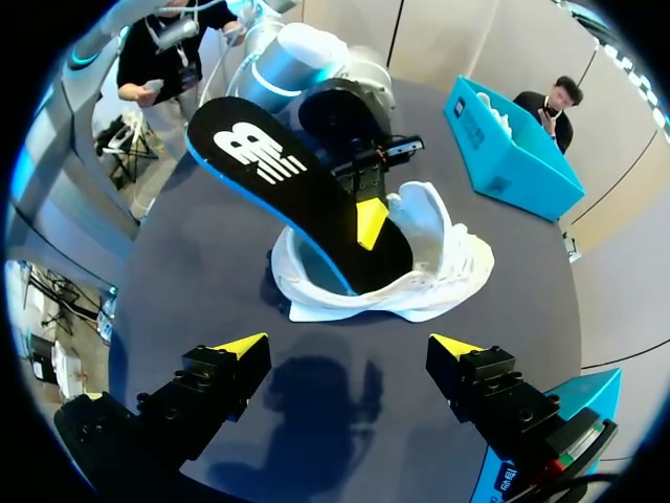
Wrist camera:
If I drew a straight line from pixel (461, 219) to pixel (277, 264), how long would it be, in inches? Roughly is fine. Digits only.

12

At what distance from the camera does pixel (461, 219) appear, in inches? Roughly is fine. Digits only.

14

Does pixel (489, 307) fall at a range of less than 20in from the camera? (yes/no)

Yes.

